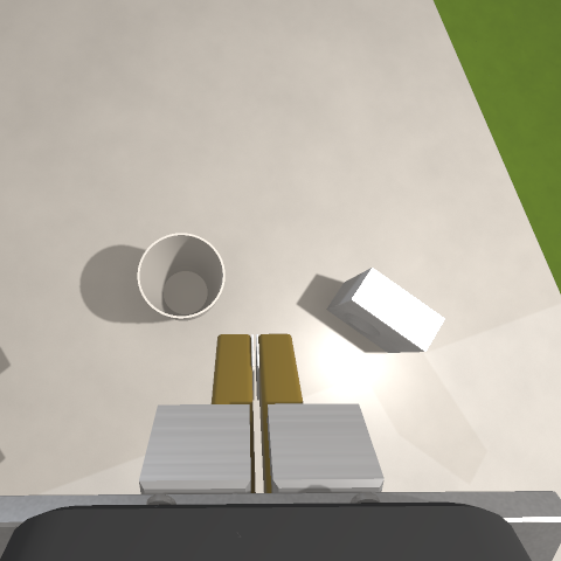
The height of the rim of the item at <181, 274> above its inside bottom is 3 inches.
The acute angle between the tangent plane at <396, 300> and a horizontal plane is 0 degrees.
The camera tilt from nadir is 14 degrees.
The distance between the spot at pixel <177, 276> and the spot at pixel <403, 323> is 7 inches.
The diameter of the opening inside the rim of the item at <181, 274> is 2 inches.
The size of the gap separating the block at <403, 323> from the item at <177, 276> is 4 inches.
